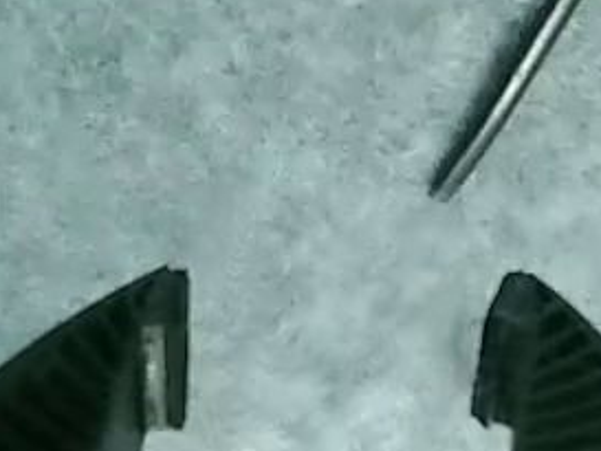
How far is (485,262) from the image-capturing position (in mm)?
197

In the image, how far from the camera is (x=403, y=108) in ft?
0.587

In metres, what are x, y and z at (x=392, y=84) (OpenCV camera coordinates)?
(0.017, -0.025, 0.176)

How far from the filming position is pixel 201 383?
0.214m

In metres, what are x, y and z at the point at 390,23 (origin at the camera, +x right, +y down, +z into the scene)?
(0.016, -0.035, 0.170)

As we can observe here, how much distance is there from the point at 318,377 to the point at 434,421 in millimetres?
28

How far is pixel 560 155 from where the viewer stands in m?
0.184

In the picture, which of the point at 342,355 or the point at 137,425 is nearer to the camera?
the point at 137,425

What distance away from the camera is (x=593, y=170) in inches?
7.30

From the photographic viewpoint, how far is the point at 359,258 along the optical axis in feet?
0.646

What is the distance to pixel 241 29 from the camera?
17.1cm

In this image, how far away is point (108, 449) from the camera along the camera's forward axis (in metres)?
0.103

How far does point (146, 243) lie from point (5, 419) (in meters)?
0.096

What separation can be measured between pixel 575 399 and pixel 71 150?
4.34 inches

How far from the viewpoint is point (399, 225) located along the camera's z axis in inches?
7.59

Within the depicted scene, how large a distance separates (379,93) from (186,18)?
3.7cm

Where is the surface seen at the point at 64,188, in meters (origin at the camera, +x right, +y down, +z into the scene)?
(-0.045, -0.007, 0.188)

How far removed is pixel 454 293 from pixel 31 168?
0.086 m

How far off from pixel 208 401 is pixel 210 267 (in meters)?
0.035
